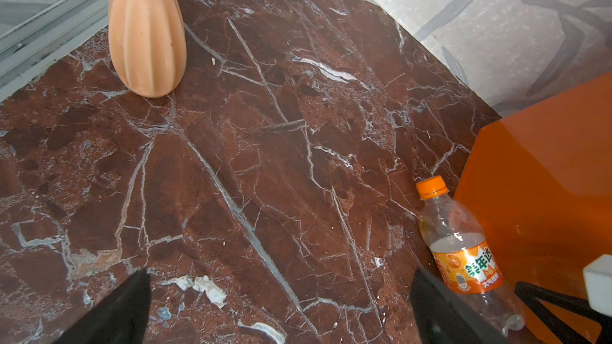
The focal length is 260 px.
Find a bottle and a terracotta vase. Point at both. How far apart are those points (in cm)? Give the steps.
Bottle: at (449, 226), depth ≈ 28.8 cm
Terracotta vase: at (147, 27), depth ≈ 17.7 cm
Offset across the image ≈ 31.9 cm
Depth offset = 28.8 − 17.7 = 11.1 cm
Distance = √(offset across the image² + depth offset²) = √(31.9² + 11.1²) = 33.8 cm
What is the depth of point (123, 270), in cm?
20.6
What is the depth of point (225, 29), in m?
0.316
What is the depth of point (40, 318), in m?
0.181
